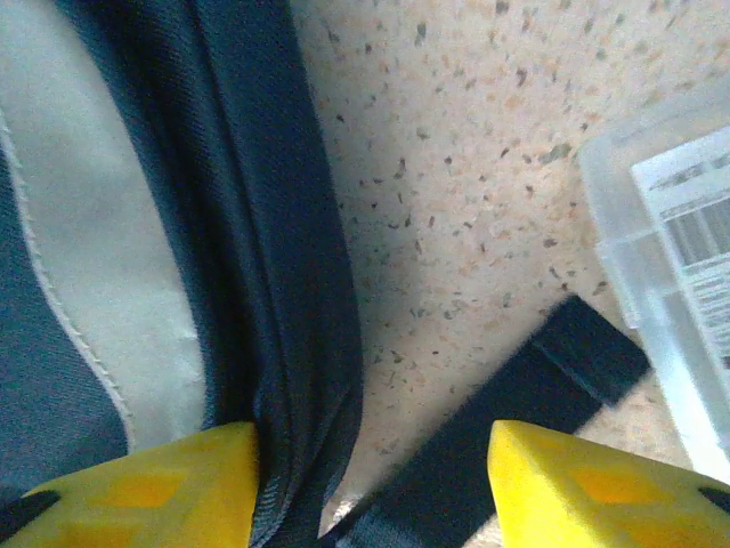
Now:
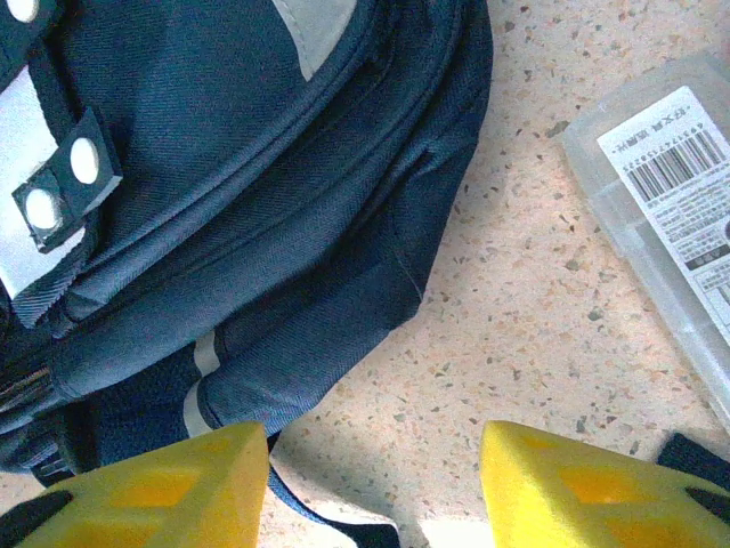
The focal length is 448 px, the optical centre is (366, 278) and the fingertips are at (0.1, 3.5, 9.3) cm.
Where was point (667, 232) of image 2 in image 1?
[705, 312]
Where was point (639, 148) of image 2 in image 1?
[687, 190]
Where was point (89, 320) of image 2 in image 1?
out of view
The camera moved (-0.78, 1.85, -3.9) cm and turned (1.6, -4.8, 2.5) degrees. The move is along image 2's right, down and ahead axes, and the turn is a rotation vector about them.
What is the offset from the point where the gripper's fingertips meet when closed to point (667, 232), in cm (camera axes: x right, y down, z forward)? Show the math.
Match in image 1: (705, 312)
Lens distortion: small
With the camera's turn undone = (705, 312) rotated by (-1.6, 4.8, -2.5) degrees = (771, 311)
Disparity in x = 771 − 667 = 104 px
Pixels from centre = 771 − 366 = 405 px
Depth = (focal length × move right − pixels from centre × move ahead) ÷ disparity = (448 × (-0.78) − 405 × (-3.9)) ÷ 104 = (-349.44 − (-1579.5)) ÷ 104 = 1230.06 ÷ 104 = 11.8 cm
Right of the camera = (x − centre x) × depth ÷ focal length = (667 − 366) × 11.8 ÷ 448 = 7.9 cm
Down from the camera = (y − centre y) × depth ÷ focal length = (232 − 278) × 11.8 ÷ 448 = -1.2 cm
From the fingertips = (right, down, depth) − fingertips = (7.9, -1.2, 11.8) − (0.1, 3.5, 9.3) = (7.8, -4.7, 2.5) cm
Between the fingers? no
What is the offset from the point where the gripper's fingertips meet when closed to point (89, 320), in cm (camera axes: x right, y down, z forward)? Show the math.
Match in image 1: out of view, so can't triangulate
Depth ≈ 17.1 cm
Right of the camera = (x − centre x) × depth ÷ focal length = (89 − 366) × 17.1 ÷ 448 = -10.6 cm
Down from the camera = (y − centre y) × depth ÷ focal length = (320 − 278) × 17.1 ÷ 448 = 1.6 cm
From the fingertips = (right, down, depth) − fingertips = (-10.6, 1.6, 17.1) − (0.1, 3.5, 9.3) = (-10.7, -1.9, 7.8) cm
Between the fingers? no
